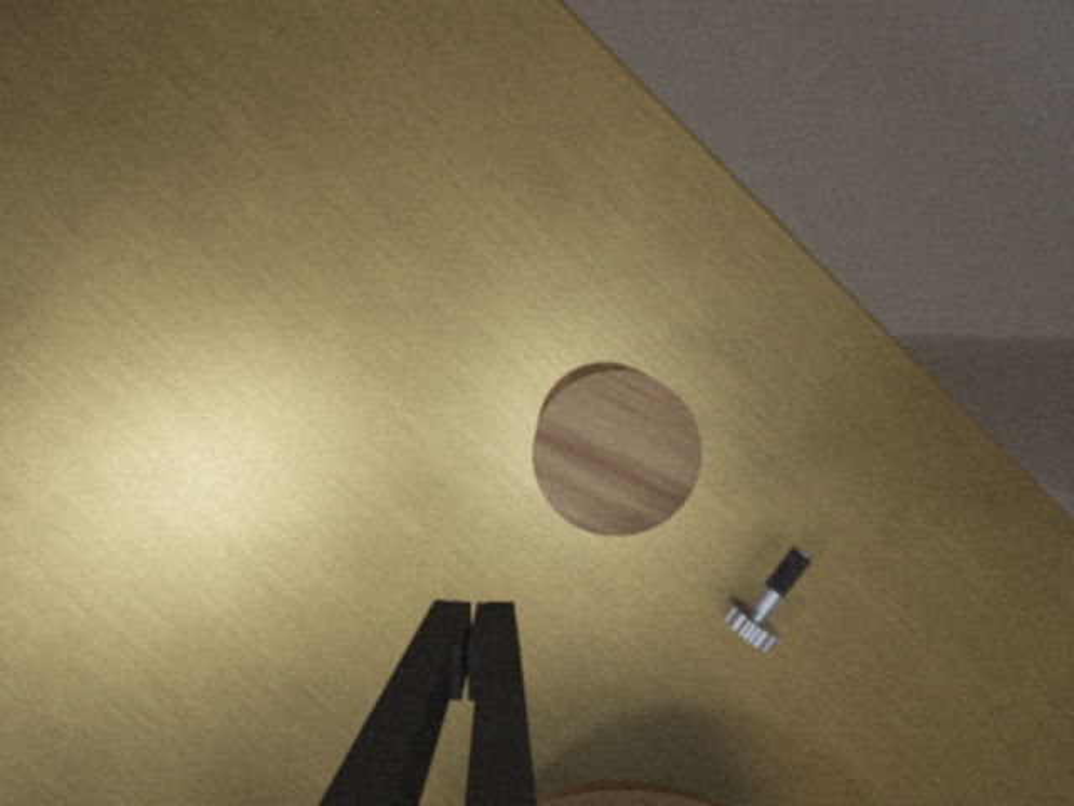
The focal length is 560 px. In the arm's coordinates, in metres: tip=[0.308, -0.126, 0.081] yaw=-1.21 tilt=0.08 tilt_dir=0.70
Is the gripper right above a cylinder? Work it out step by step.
Cylinder: pixel (615, 450)
Where the gripper would land: (501, 529)
Error right in the picture ~ 0.033 m
Error up in the picture ~ 0.037 m
Picture right, in the arm's axes = (cos(yaw), sin(yaw)) = (cos(-1.21), sin(-1.21)) = (0.353, -0.936)
Picture up, in the arm's axes = (-sin(yaw), cos(yaw)) = (0.936, 0.353)
Move = error right * picture right + error up * picture up = 0.033 * (0.353, -0.936) + 0.037 * (0.936, 0.353) = (0.046, -0.018) m
Goal = tip + move = (0.308, -0.126) + (0.046, -0.018) = (0.354, -0.144) m
Length of the move = sqrt(0.046**2 + (-0.018)**2) = 0.049 m
Lined up (within 0.02 m)? 0.049 >= 0.02, so no
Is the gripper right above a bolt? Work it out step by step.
Bolt: pixel (766, 601)
Where the gripper would land: (501, 529)
Error right in the picture ~ 0.086 m
Error up in the picture ~ -0.016 m
Picture right, in the arm's axes = (cos(yaw), sin(yaw)) = (cos(-1.21), sin(-1.21)) = (0.353, -0.936)
Picture up, in the arm's axes = (-sin(yaw), cos(yaw)) = (0.936, 0.353)
Move = error right * picture right + error up * picture up = 0.086 * (0.353, -0.936) + (-0.016) * (0.936, 0.353) = (0.015, -0.086) m
Goal = tip + move = (0.308, -0.126) + (0.015, -0.086) = (0.323, -0.212) m
Length of the move = sqrt(0.015**2 + (-0.086)**2) = 0.087 m
Lined up (within 0.02 m)? 0.087 >= 0.02, so no
